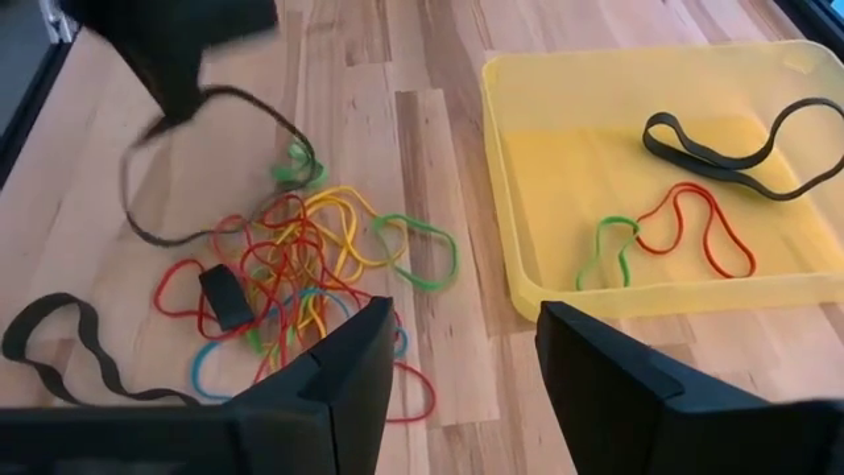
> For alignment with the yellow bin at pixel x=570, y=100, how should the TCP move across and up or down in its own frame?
Right by 10 cm; up by 4 cm
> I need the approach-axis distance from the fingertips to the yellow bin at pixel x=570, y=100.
Approx. 26 cm
